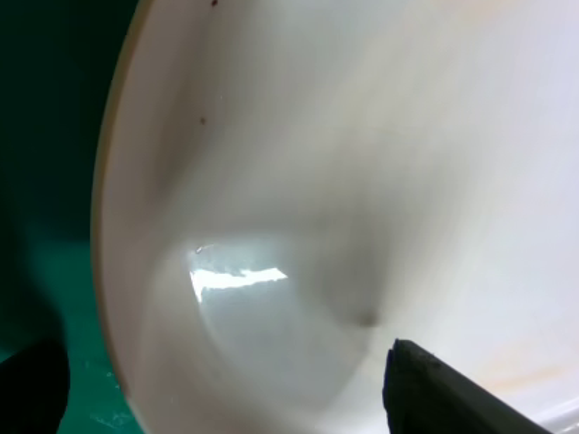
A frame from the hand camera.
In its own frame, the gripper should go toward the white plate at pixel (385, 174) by 3.3 centimeters to the right and 3.6 centimeters up.
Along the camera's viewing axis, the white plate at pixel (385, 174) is 9.3 centimeters out.
